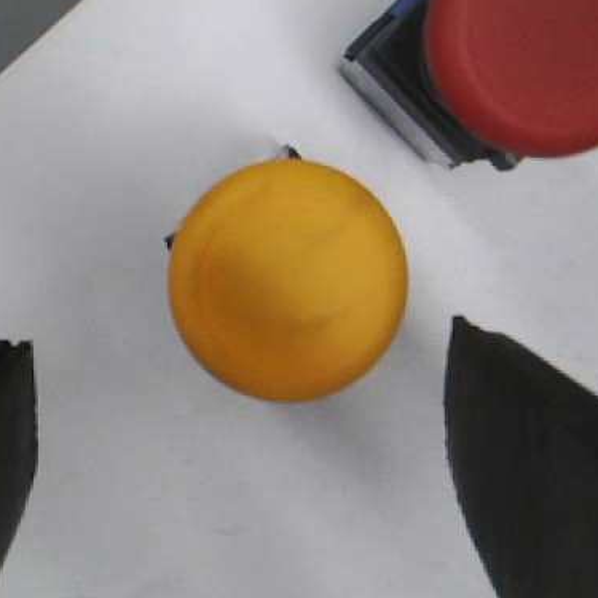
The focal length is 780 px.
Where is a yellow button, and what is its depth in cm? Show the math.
Position in the image: (289, 262)
Edge pixels: (204, 196), (372, 364)
Apparent size = sqrt((372 - 204)^2 + (364 - 196)^2) = 238 px
Actual size ≈ 3.8 cm
Distance = focal length * actual size / apparent size = 780 * 3.8 / 238 = 12.5 cm
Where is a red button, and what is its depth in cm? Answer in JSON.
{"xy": [550, 18], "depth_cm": 12.1}
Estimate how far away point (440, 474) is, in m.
0.20
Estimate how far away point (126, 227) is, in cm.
19.6
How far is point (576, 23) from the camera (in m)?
0.12
